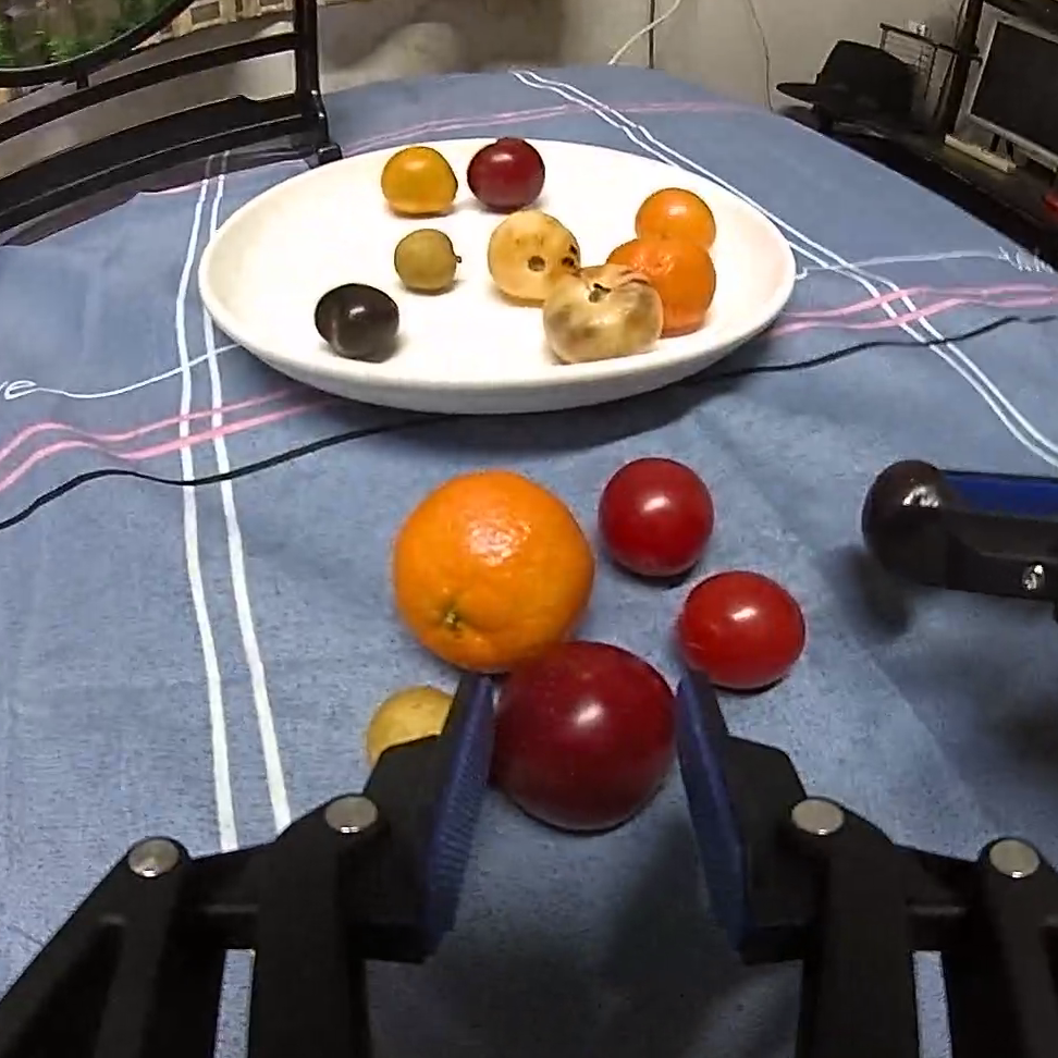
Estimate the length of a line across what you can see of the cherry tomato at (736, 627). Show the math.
True size: about 3.0 cm
Edge pixels: (686, 596), (794, 664)
Apparent size = sqrt((794 - 686)^2 + (664 - 596)^2) = 128 px
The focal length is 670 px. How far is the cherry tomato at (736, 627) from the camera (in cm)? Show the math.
Distance from the camera = focal length * true size / apparent size = 670 * 3.0 / 128 = 15.7 cm
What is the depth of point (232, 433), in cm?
20.8
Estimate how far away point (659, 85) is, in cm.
55.4
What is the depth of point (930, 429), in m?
0.23
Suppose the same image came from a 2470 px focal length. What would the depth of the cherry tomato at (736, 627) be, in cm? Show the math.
Distance from the camera = focal length * true size / apparent size = 2470 * 3.0 / 128 = 57.9 cm
